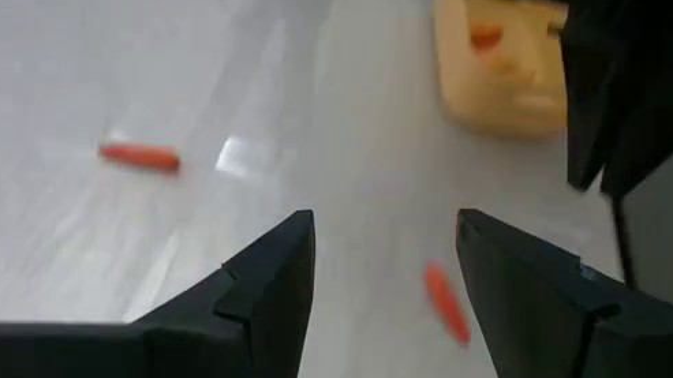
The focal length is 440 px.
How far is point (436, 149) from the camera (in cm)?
38.4
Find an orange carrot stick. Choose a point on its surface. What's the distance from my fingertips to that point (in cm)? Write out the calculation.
Where the fingertips would meet: pixel (384, 235), depth: about 11.0 cm
Orange carrot stick: pixel (138, 154), depth: about 30.8 cm
Forward = object depth - fingertip depth = 30.8 - 11.0 = 19.8 cm
Right of the fingertips: about -15.3 cm
Down from the fingertips: about -2.2 cm
Straight-line distance = sqrt(forward^2 + right^2 + down^2) = sqrt(19.8^2 + (-15.3)^2 + (-2.2)^2) = 25.1 cm
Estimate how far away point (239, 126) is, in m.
0.347
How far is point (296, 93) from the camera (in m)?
0.378
